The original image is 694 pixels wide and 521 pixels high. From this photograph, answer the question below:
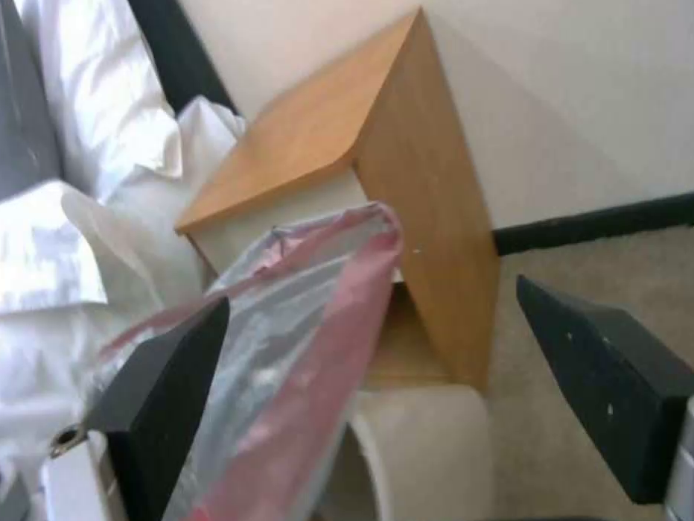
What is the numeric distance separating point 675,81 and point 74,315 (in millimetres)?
902

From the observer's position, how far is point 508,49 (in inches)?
23.17

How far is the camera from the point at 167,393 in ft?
0.283

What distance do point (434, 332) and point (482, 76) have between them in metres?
0.349

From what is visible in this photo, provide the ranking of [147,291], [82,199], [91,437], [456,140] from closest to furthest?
[91,437] < [82,199] < [147,291] < [456,140]

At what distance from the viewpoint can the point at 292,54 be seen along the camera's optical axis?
737mm

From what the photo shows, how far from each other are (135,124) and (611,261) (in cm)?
91.7

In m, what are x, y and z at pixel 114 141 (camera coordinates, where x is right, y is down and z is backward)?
(-0.447, -0.172, -0.690)

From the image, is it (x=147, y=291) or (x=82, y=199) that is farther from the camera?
(x=147, y=291)

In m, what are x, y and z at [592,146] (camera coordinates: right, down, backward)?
(0.422, -0.147, -0.621)

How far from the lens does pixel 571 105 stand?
0.598 metres

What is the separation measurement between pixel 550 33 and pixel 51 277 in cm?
74.2

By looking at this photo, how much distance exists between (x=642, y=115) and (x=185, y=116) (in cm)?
83.7

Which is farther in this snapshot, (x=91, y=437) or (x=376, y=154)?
(x=376, y=154)

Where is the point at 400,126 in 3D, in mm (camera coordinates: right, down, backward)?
(71, -135, -488)

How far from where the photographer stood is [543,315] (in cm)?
11.0

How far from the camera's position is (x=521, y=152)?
26.43 inches

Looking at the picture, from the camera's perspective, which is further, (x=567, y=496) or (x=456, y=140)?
(x=456, y=140)

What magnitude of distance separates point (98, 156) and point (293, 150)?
0.462 meters

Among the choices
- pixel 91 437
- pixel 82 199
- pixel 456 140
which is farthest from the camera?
pixel 456 140

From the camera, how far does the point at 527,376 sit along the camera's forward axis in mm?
627

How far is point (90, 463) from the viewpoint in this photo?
67 mm

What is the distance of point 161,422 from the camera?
0.084 metres
